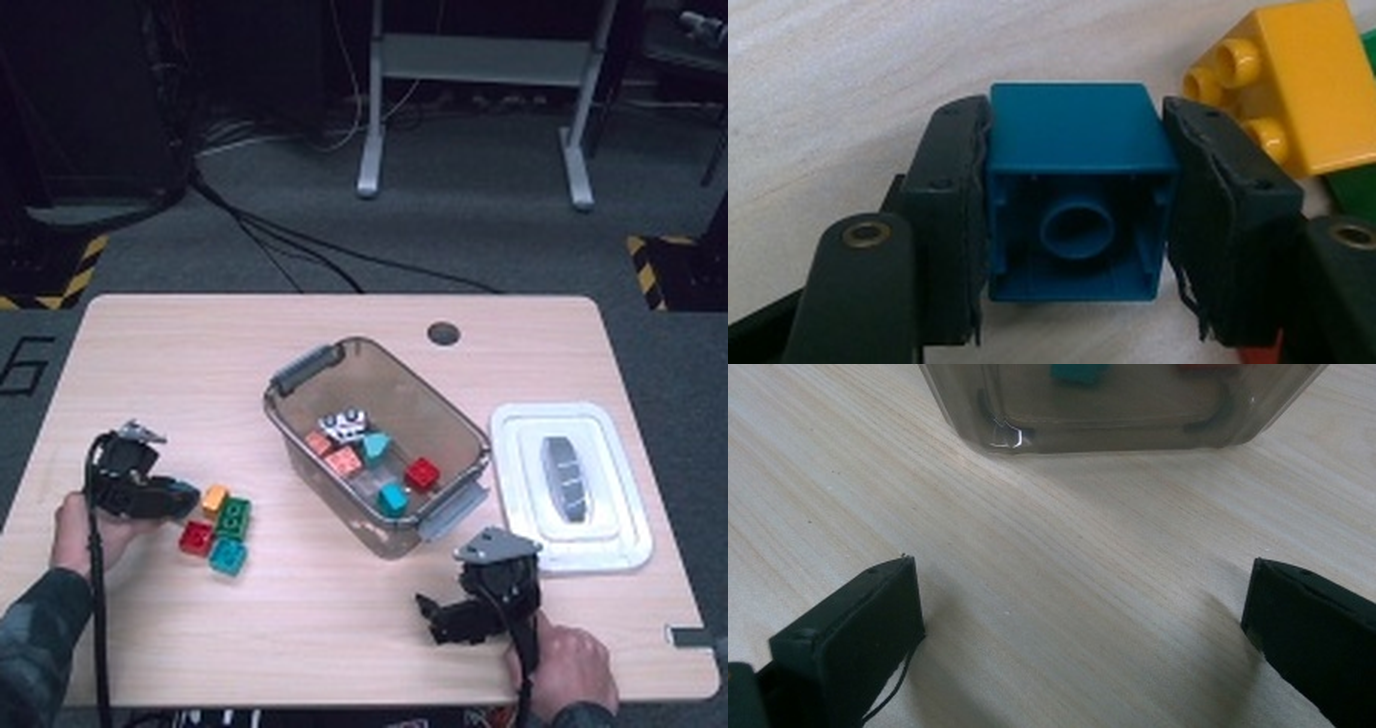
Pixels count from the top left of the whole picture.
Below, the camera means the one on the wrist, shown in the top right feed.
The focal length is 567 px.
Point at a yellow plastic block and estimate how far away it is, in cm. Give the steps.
Position in the image: (1309, 84)
Edge pixels: (1251, 11), (1314, 176)
Size in the image = √((1314 - 1251)² + (176 - 11)²) = 177 px
True size ≈ 3.1 cm
Depth = focal length · true size / size in the image = 567 · 3.1 / 177 = 9.9 cm
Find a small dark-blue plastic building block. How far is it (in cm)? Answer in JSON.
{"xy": [1075, 196], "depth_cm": 8.7}
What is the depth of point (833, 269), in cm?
6.3
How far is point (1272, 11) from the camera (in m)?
0.103
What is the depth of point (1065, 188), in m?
0.088
